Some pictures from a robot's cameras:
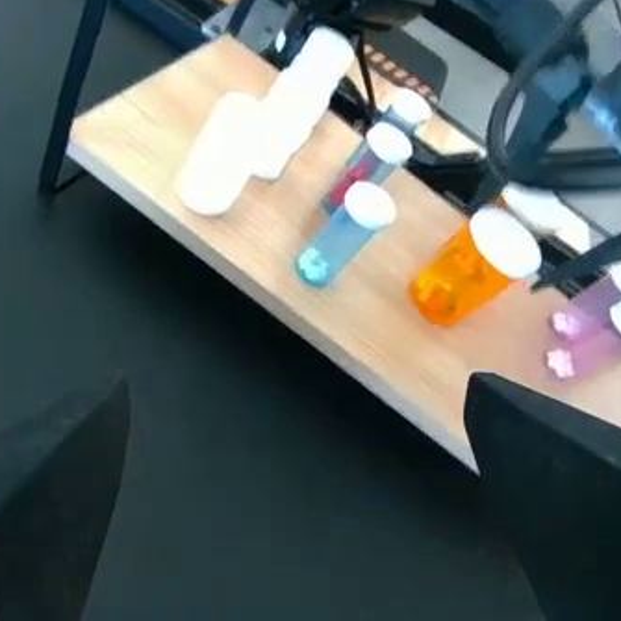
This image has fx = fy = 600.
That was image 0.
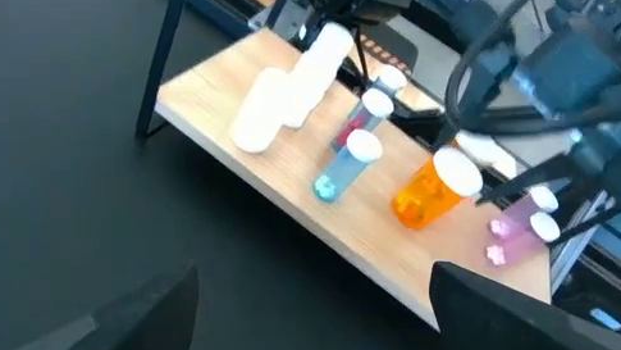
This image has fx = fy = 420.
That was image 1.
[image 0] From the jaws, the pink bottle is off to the right as seen in the photo.
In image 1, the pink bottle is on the right.
